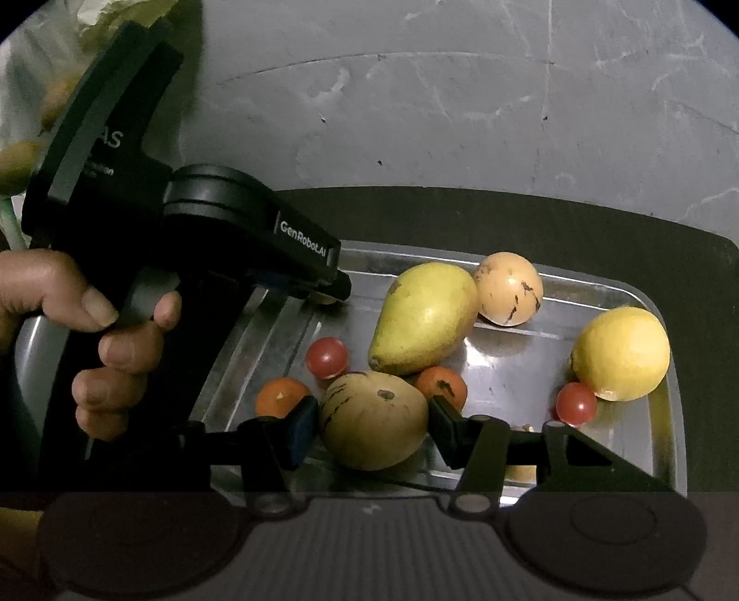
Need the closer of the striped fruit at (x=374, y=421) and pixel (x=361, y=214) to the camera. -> The striped fruit at (x=374, y=421).
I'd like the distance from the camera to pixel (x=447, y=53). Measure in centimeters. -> 22.4 cm.
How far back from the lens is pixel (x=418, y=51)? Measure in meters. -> 0.228 m.
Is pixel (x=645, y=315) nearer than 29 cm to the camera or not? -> Yes.
